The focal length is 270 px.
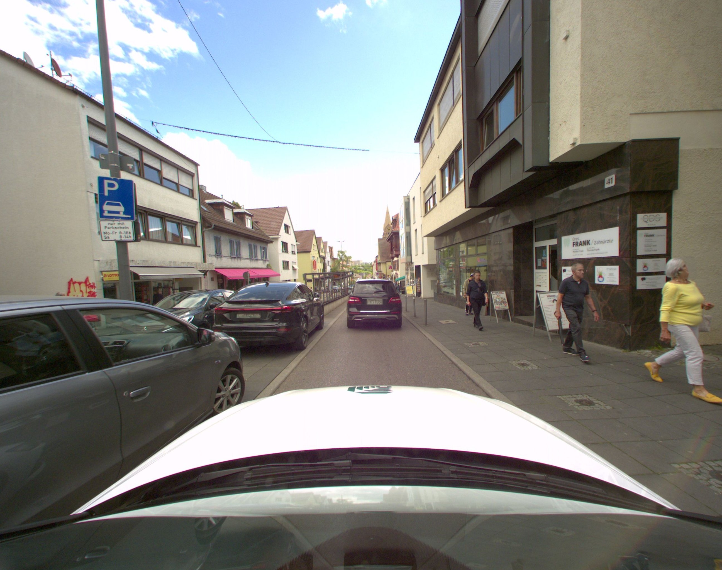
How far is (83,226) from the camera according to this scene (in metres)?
12.2

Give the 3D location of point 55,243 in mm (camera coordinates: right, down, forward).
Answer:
(-14093, -1775, 12250)

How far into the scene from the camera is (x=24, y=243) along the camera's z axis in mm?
12317

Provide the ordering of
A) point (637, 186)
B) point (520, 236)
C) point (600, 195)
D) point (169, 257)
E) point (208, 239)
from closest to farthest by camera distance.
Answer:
point (637, 186)
point (600, 195)
point (520, 236)
point (169, 257)
point (208, 239)

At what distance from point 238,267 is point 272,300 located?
73.7ft

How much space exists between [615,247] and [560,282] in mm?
1324

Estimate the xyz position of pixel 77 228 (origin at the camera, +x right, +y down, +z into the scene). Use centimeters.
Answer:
(-1306, -243, 1222)

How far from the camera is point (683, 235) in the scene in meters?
4.87

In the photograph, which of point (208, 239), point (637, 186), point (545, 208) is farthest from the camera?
point (208, 239)

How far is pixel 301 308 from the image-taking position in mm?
6228

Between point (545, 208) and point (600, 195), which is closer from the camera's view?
point (600, 195)

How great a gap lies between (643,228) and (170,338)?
7245 millimetres

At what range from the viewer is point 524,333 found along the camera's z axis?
275 inches

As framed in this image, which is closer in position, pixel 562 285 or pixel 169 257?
pixel 562 285

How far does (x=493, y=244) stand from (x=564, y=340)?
5.53 meters

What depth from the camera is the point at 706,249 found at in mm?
4876

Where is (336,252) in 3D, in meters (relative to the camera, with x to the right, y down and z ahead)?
(-4.47, -4.70, 41.56)

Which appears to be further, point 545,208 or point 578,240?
point 545,208

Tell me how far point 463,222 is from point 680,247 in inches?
325

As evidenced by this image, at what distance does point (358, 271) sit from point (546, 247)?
3494cm

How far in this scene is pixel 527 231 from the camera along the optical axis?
859 cm

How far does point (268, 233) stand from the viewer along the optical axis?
36052 mm

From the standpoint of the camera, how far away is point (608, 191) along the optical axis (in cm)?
506
